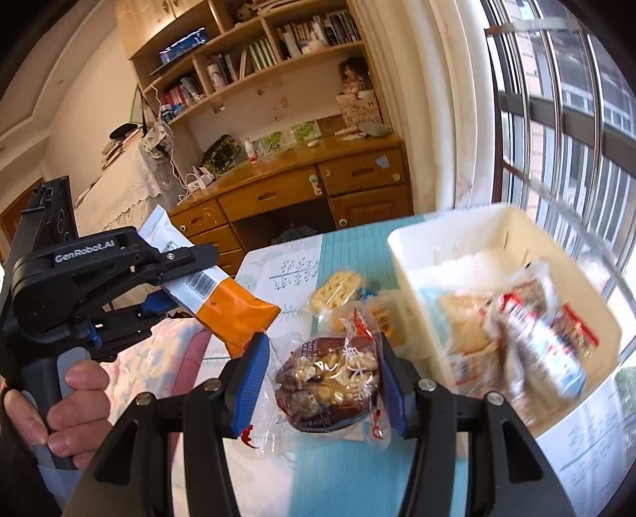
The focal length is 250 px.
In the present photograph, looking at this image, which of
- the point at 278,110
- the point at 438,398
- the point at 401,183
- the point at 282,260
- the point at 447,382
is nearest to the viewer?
the point at 438,398

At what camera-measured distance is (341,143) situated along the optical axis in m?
0.952

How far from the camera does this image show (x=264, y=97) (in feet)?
3.719

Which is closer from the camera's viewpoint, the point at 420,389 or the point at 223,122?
the point at 420,389

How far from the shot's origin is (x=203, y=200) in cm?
104.8

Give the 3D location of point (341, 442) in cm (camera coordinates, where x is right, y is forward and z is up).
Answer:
(2.6, 23.4, -19.5)

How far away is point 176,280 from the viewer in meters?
0.147

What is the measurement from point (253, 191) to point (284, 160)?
197mm

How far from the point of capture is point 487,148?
35.4 centimetres

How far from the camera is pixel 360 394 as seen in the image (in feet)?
0.301

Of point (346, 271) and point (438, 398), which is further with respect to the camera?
point (346, 271)

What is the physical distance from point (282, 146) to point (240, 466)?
5.016 feet

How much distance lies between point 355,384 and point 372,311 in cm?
21.0

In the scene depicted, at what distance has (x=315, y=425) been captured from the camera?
0.091 m

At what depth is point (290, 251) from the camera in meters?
0.557

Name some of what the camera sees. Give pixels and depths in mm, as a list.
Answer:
- cream bin (469, 243): 359 mm
- tablecloth (358, 255): 472 mm

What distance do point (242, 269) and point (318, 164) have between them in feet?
1.860

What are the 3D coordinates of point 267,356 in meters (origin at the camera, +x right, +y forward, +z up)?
(-0.026, 0.114, -0.041)
